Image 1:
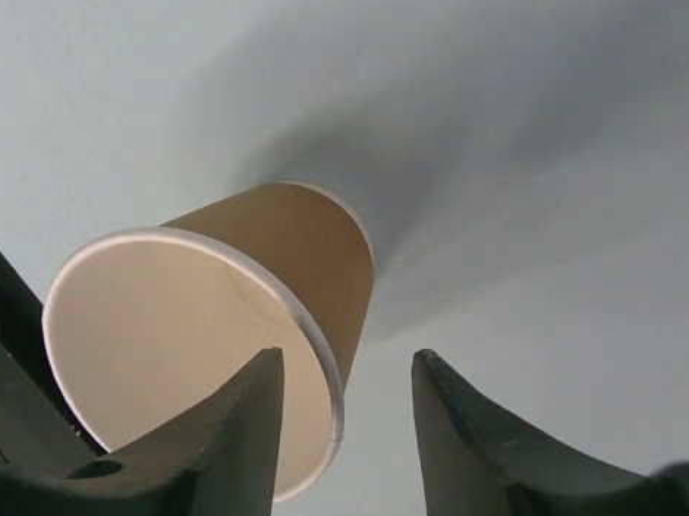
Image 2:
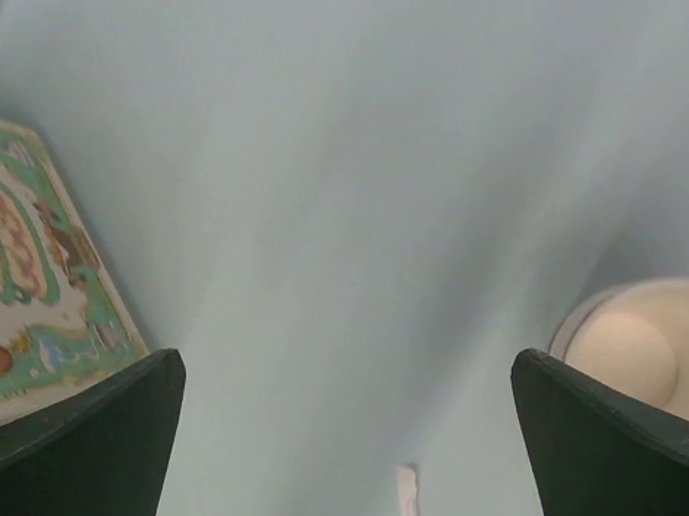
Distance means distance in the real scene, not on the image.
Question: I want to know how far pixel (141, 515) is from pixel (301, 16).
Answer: 15.0 in

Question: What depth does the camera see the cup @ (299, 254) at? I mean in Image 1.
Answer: 6.1 in

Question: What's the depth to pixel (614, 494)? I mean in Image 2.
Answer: 3.6 in

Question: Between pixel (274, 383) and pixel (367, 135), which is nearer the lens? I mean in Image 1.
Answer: pixel (274, 383)

